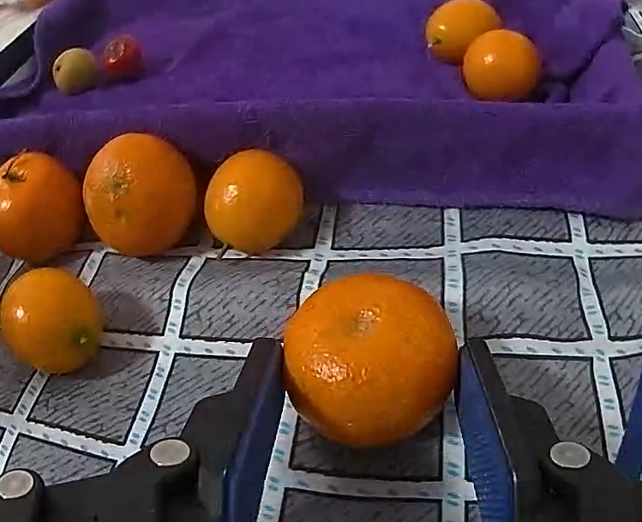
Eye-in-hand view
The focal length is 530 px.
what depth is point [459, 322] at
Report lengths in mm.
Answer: approximately 144 mm
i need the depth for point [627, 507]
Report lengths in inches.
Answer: approximately 2.4 in
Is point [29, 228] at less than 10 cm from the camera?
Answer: no
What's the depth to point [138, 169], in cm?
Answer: approximately 16.3 cm
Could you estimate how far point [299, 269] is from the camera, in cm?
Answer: approximately 16.8 cm
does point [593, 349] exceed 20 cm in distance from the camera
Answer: no
